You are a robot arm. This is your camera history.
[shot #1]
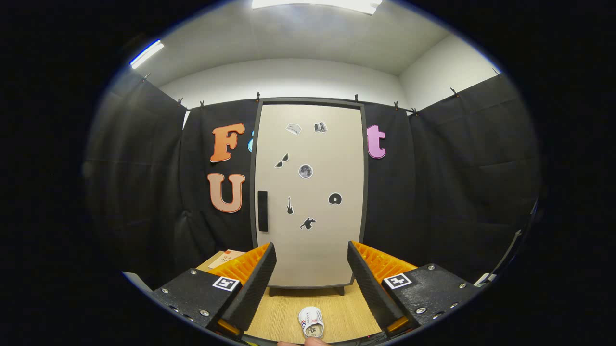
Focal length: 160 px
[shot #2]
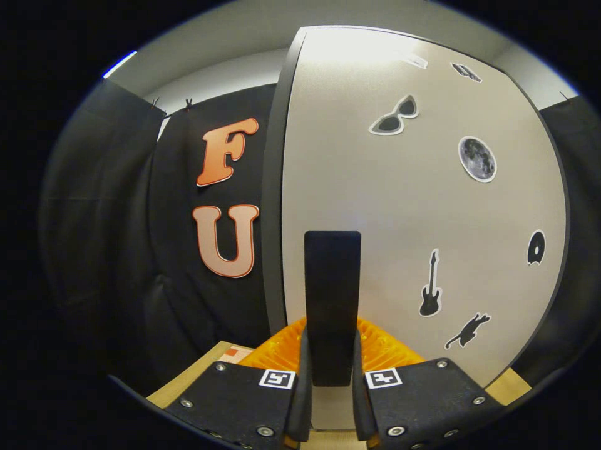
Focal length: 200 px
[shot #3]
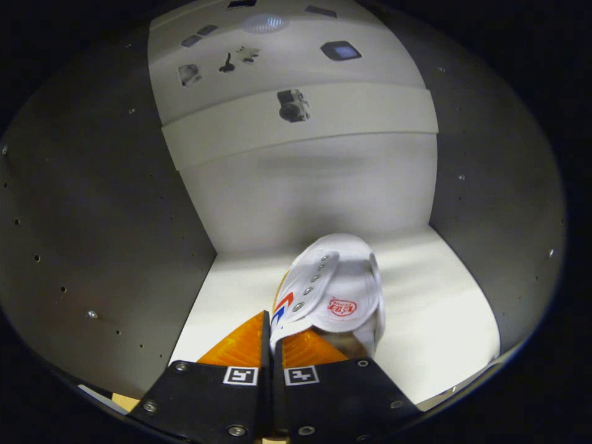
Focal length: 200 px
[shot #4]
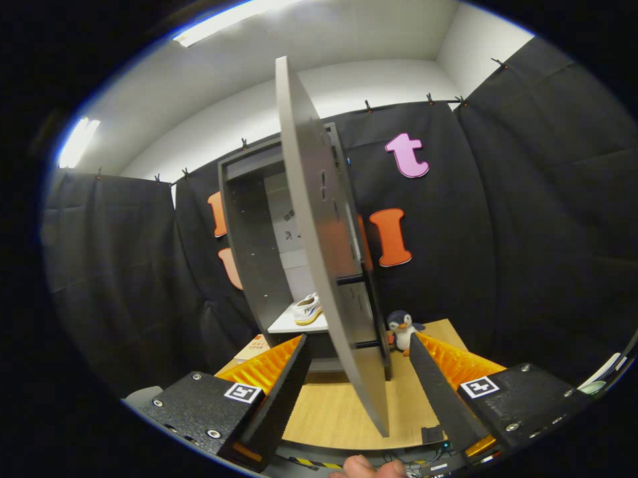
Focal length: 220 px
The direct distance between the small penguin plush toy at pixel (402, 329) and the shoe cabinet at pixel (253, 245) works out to 65cm.
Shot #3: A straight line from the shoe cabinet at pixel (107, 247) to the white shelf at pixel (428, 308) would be 32cm long.
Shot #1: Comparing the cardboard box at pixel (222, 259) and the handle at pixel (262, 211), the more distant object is the cardboard box.
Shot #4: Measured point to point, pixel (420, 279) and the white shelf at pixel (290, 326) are 69cm apart.
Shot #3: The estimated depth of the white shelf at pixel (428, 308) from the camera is 17cm.
